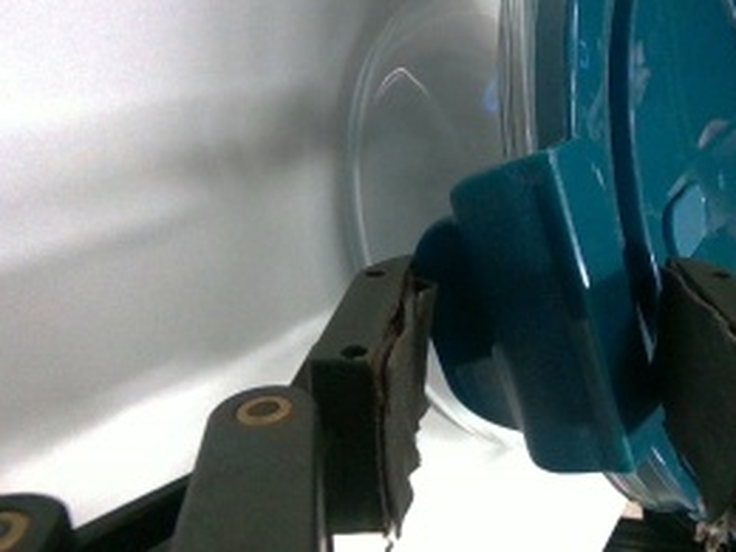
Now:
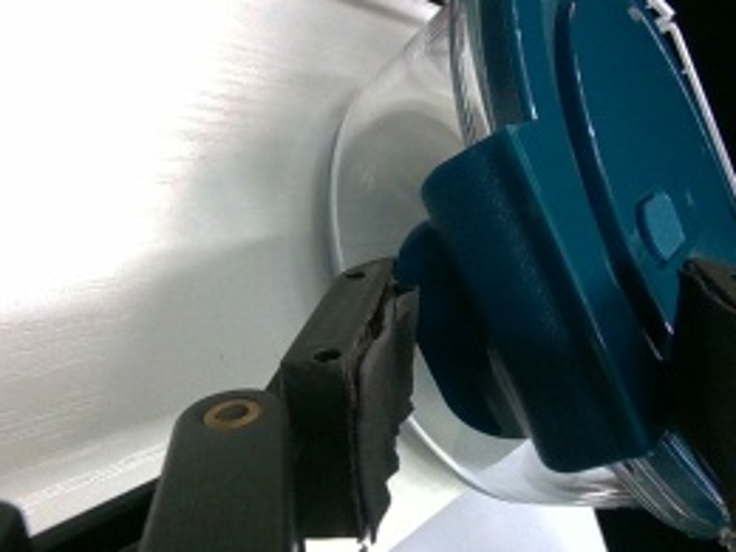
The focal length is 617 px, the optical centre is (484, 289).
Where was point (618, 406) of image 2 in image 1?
on the gripper
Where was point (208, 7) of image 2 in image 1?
out of view
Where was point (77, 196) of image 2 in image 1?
out of view
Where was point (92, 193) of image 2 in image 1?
out of view
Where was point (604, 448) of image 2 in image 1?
on the gripper
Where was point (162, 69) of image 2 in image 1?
out of view
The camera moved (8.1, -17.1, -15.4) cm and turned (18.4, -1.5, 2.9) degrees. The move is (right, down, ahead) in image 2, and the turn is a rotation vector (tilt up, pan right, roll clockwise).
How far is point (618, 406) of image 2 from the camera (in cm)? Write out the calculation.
Match in image 1: it moves with the camera, so can't triangulate
Depth by eye ≈ 8.0 cm
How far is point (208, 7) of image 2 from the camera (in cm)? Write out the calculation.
Match in image 1: out of view, so can't triangulate
Depth by eye ≈ 38.2 cm
